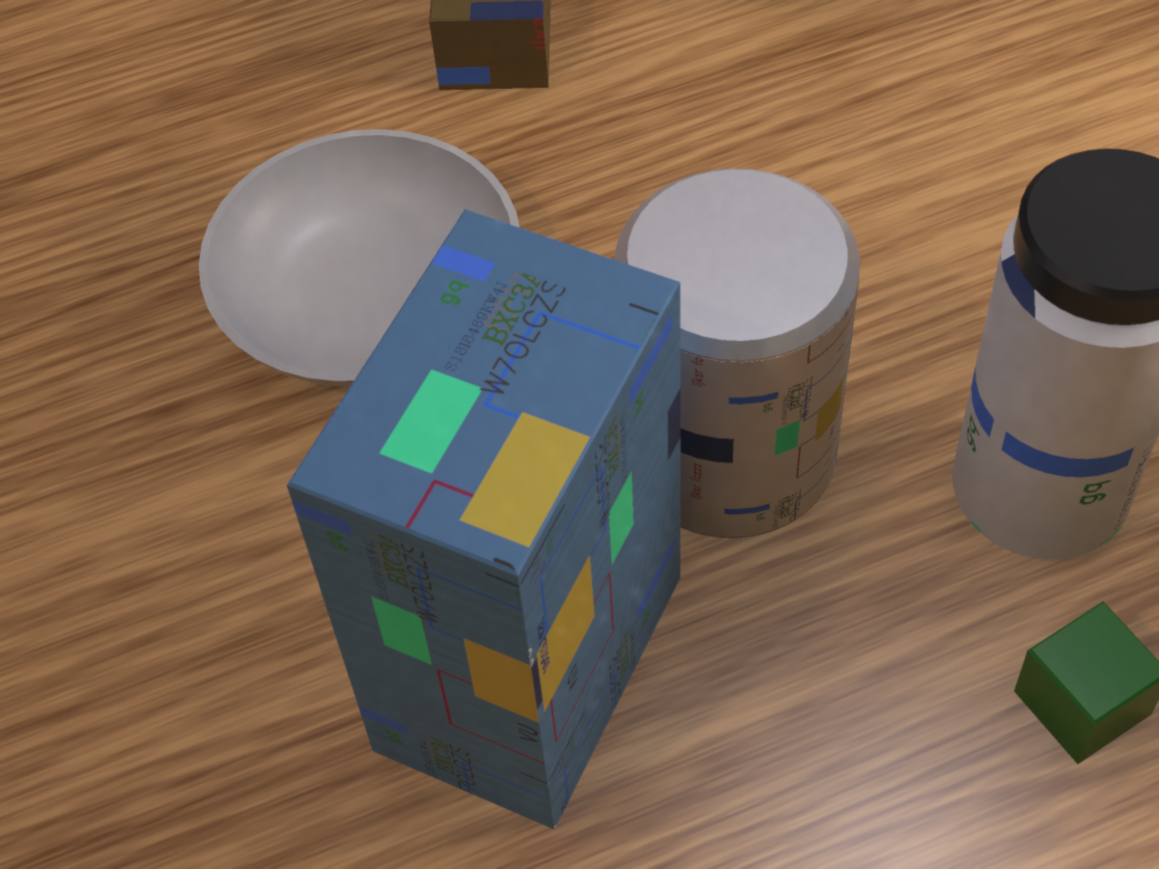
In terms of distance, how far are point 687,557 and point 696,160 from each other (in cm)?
17.8

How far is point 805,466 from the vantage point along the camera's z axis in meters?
0.614

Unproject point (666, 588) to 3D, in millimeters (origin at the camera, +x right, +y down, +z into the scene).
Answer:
(29, 50, 618)

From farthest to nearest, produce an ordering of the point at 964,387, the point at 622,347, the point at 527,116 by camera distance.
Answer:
the point at 527,116 > the point at 964,387 > the point at 622,347

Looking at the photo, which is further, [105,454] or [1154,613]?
[105,454]

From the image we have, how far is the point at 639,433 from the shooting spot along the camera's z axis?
51.5cm

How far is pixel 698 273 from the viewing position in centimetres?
56.5

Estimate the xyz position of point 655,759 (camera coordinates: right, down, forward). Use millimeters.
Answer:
(24, 102, 598)

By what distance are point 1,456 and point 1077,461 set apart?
369 millimetres

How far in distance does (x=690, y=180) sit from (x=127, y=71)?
299 millimetres

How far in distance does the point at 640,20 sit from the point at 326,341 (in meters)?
0.201

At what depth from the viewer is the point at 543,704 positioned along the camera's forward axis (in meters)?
0.519

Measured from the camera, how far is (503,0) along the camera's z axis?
2.408 feet

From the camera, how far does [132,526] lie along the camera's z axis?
0.654 meters

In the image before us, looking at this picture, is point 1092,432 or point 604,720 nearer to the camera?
point 1092,432

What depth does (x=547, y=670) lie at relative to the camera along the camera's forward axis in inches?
20.07

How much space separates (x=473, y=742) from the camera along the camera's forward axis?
21.90 inches
